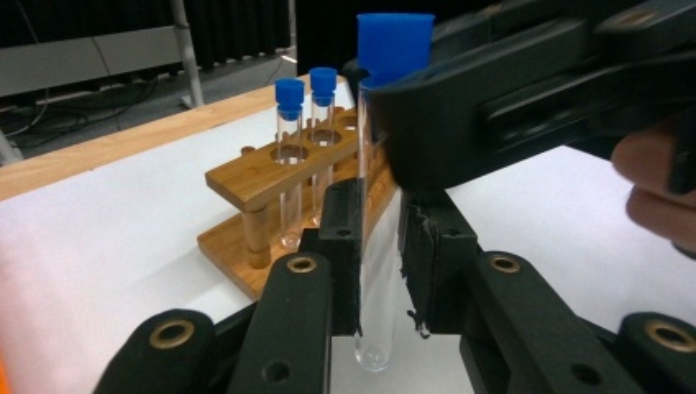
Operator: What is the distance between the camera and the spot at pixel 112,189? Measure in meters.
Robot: roughly 0.305 meters
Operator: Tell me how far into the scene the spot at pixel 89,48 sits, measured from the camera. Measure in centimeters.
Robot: roughly 134.0 centimeters
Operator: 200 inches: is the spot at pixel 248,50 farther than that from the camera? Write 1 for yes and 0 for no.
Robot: 0
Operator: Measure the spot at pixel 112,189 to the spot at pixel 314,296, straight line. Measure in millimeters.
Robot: roughly 314 millimeters
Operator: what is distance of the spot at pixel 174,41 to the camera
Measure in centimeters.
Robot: roughly 154.6 centimeters
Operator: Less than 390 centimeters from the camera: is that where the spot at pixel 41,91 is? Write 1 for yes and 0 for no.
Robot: 1
